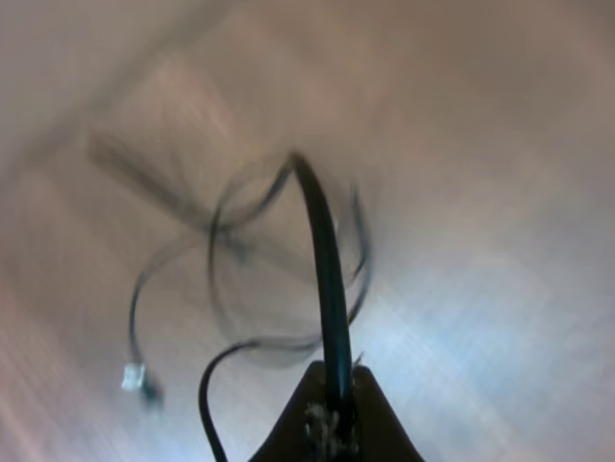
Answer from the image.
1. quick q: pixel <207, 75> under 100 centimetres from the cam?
yep
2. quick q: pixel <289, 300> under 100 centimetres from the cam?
yep
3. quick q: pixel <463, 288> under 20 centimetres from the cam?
nope
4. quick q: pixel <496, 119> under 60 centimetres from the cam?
yep
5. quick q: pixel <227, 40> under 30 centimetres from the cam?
nope
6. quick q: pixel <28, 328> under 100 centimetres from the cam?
yep
